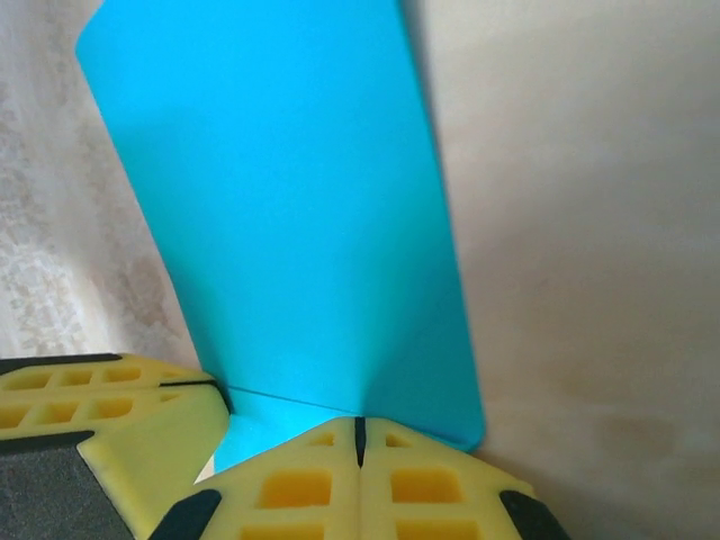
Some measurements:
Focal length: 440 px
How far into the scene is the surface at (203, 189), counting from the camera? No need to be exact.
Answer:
0.11 m
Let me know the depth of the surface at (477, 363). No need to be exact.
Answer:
0.07 m
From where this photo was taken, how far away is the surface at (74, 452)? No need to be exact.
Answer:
0.10 m
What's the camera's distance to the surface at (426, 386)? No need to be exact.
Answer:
0.08 m
